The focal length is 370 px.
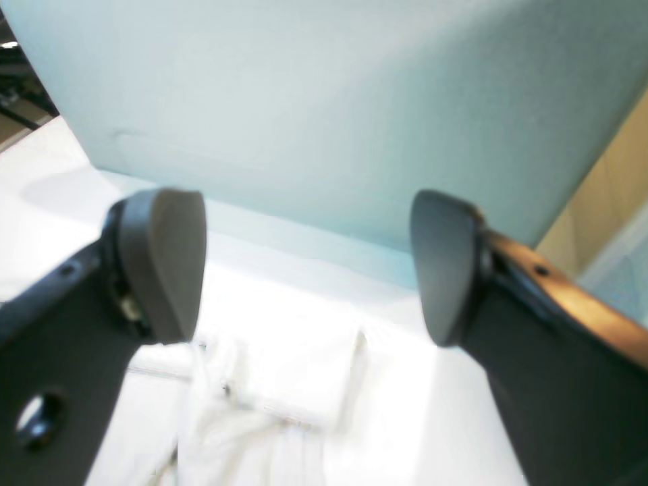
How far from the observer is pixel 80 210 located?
57.8 cm

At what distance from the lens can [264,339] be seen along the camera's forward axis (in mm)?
446

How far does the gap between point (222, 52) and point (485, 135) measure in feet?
0.935

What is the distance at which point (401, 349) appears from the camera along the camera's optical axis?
44.7cm

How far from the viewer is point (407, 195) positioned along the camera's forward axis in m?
0.457

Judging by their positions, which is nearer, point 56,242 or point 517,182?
point 517,182

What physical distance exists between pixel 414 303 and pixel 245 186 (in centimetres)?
29.2

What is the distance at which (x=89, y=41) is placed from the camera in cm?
43.9

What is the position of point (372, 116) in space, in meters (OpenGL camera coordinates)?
(0.051, 0.132, -0.391)

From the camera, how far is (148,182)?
2.061ft

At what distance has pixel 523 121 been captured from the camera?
34.3cm

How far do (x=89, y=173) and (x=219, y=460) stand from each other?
0.536 metres

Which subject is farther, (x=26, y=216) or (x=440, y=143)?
(x=26, y=216)

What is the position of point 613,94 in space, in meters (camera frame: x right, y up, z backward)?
(0.231, 0.118, -0.303)

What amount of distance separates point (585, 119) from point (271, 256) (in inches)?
15.13

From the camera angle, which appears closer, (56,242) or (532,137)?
(532,137)

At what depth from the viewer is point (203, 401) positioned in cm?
39.6

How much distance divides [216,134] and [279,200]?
12.7 centimetres

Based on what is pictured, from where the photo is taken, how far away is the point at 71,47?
0.456 m

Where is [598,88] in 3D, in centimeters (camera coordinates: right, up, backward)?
(21.9, 12.3, -30.3)

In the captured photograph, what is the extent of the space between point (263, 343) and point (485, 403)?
0.257 meters
